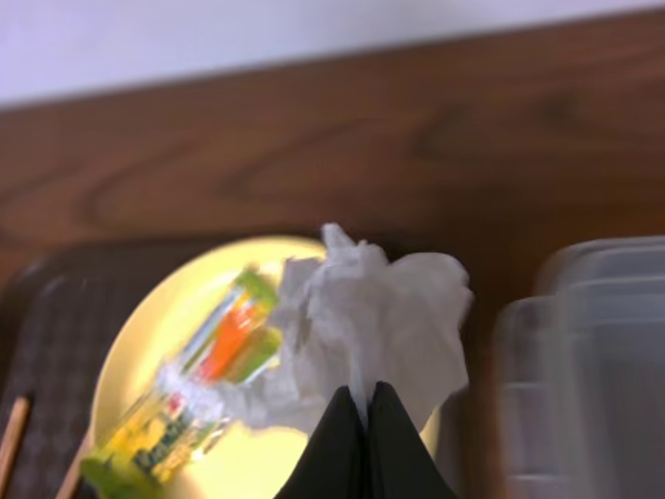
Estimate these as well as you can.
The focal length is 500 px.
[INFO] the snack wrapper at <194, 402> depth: 276 millimetres
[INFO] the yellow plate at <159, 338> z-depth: 299 millimetres
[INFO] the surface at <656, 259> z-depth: 198 millimetres
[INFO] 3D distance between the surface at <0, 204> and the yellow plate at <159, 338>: 182 millimetres
